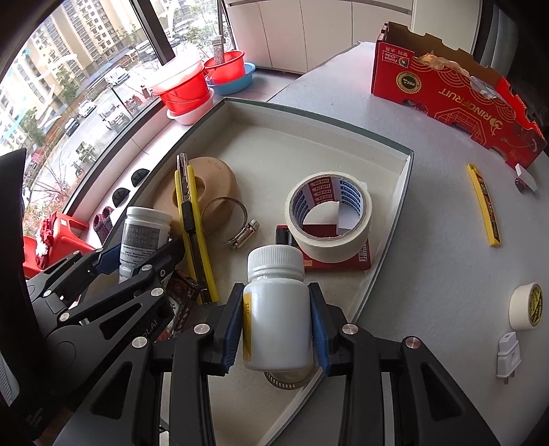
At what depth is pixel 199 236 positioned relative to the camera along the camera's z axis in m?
0.149

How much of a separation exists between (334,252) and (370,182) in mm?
95

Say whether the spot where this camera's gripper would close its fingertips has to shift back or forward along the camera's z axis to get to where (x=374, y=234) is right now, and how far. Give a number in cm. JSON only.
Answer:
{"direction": "forward", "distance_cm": 2.5}

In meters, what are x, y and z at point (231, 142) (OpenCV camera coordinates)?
(-0.049, -0.101, 0.212)

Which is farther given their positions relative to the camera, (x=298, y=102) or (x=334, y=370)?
(x=298, y=102)

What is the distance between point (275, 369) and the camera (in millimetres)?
82

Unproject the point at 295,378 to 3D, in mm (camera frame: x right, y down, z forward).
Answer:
(13, 101, 123)

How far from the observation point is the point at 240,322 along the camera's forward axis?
0.301 feet

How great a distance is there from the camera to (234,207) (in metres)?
0.177

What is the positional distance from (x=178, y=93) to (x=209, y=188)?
3.735ft

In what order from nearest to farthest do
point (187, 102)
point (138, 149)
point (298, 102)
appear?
point (298, 102) → point (187, 102) → point (138, 149)

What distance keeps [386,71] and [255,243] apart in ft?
0.870

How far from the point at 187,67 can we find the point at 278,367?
1243mm

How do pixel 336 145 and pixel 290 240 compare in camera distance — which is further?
pixel 336 145

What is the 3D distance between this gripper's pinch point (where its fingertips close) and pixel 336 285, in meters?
0.044

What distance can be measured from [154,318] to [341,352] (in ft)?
0.291

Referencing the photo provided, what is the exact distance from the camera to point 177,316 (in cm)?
13.3

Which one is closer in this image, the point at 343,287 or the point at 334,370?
the point at 334,370

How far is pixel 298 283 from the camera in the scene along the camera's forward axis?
9.9 centimetres

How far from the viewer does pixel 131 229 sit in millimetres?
129

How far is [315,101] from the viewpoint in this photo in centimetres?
23.0

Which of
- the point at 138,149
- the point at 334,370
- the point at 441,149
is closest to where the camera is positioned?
the point at 334,370

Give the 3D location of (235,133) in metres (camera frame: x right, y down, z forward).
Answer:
(-0.047, -0.115, 0.217)

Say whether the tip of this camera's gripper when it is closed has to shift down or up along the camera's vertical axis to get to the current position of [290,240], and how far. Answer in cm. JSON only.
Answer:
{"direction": "up", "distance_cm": 3.3}

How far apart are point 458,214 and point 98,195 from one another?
160.2 cm

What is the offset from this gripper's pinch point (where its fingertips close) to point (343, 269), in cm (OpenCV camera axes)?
(4.6, -1.2, 1.3)

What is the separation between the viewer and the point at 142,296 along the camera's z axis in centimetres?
9.2
